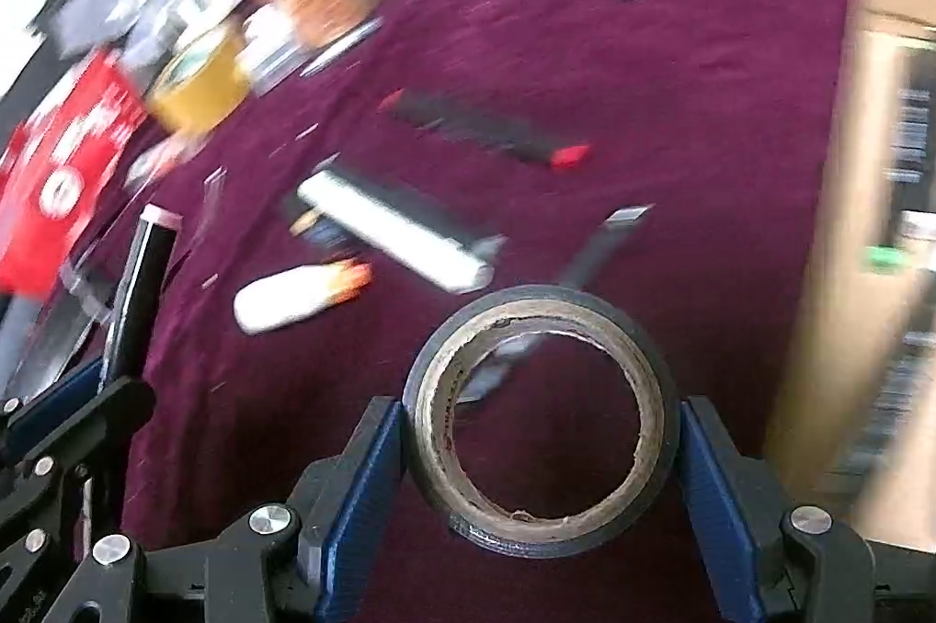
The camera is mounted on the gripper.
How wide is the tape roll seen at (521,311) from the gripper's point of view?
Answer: 2.2 in
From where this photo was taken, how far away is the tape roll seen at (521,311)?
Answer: 4.7 in
